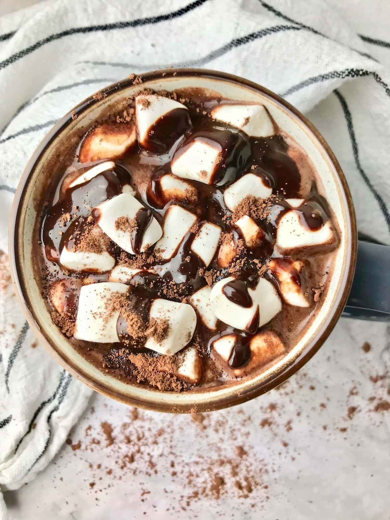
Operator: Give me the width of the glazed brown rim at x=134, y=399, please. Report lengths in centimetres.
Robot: 9.5 cm
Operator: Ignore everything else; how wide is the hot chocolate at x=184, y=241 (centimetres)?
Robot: 8.3 cm
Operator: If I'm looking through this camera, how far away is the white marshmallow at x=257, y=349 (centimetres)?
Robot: 18.7 cm
